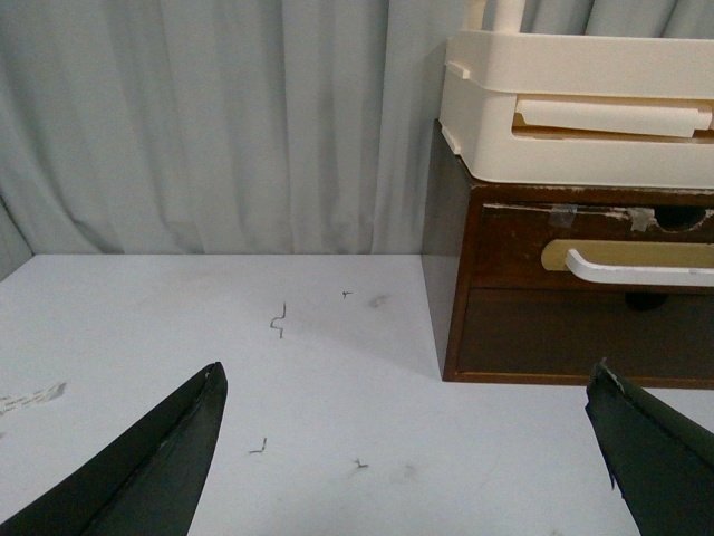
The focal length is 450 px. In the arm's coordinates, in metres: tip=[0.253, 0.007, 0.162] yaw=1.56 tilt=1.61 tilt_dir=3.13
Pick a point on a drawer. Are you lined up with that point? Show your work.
Drawer: at (514, 233)
Spot straight below the gripper: below the picture
Gap right in the picture ≈ 0.130 m
Gap up in the picture ≈ 0.268 m
Picture right, in the arm's axes = (cos(yaw), sin(yaw)) = (cos(1.56), sin(1.56)) = (0.011, 1.000)
Picture up, in the arm's axes = (-sin(yaw), cos(yaw)) = (-1.000, 0.011)
Move = gap right × picture right + gap up × picture up = 0.130 × (0.011, 1.000) + 0.268 × (-1.000, 0.011) = (-0.267, 0.133) m
New position = tip + move = (0.253, 0.007) + (-0.267, 0.133) = (-0.014, 0.140) m
Distance to move = √((-0.267)² + 0.133²) = 0.298 m
Lined up (within 0.02 m)? 0.298 ≥ 0.02, so no
